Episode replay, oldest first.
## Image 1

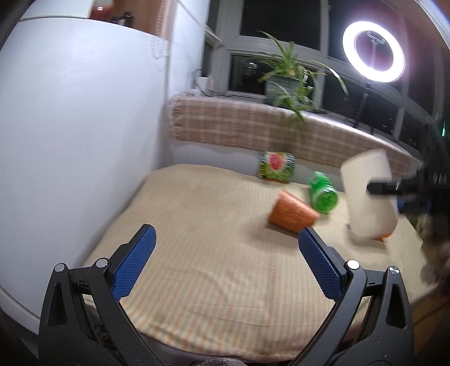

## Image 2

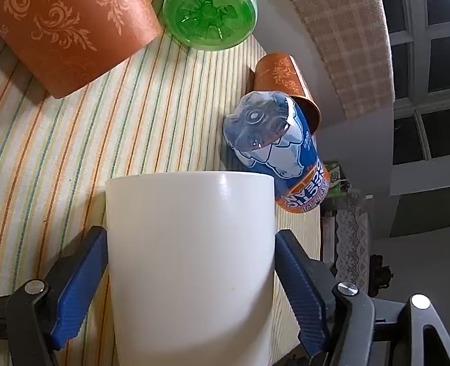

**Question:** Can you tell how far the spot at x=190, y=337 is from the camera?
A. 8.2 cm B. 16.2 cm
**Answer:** A.

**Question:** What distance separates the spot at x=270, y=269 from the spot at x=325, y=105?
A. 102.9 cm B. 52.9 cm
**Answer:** B.

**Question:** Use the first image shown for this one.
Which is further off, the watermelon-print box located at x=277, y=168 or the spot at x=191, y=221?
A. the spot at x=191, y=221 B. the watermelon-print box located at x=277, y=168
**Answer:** B.

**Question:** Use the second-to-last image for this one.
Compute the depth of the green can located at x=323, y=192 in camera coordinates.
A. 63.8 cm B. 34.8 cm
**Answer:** B.

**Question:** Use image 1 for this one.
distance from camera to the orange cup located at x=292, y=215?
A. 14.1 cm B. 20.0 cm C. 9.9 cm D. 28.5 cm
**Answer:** D.

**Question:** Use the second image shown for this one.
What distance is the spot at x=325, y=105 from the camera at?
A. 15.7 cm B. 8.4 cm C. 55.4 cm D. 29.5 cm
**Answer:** C.

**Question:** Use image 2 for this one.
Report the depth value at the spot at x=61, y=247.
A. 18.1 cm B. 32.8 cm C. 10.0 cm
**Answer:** C.

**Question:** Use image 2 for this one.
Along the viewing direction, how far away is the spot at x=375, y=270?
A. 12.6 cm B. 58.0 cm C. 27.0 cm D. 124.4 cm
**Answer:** D.

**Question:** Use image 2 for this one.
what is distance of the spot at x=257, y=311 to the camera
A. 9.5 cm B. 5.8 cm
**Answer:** A.

